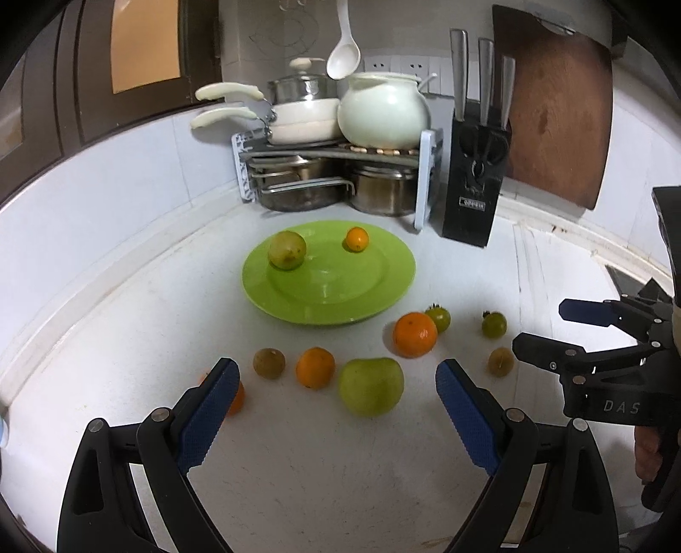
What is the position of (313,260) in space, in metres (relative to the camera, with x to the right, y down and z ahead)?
(-0.032, -0.039, 0.356)

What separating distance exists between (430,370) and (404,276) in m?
0.122

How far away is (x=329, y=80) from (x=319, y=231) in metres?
0.310

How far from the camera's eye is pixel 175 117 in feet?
1.117

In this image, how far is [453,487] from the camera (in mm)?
137

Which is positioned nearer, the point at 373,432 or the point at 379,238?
the point at 373,432

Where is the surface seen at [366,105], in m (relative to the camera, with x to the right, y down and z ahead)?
(0.042, -0.267, 0.311)

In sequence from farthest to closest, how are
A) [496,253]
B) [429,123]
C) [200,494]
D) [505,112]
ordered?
[496,253] → [429,123] → [505,112] → [200,494]

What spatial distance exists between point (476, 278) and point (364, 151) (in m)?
0.254

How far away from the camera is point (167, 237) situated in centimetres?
41.7

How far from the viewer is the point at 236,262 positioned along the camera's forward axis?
373 millimetres

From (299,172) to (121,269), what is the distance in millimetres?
372

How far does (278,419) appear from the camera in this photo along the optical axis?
19.2 centimetres

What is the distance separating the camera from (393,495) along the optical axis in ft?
0.458

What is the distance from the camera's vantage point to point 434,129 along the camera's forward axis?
35.1cm

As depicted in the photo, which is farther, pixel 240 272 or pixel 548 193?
pixel 548 193

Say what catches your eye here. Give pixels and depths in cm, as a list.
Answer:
- green apple (370, 386): 17.1 cm
- small orange (356, 238): 35.2 cm
- green plate (327, 294): 30.1 cm
- greenish fruit (287, 250): 31.5 cm

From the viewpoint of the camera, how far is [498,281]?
1.030ft
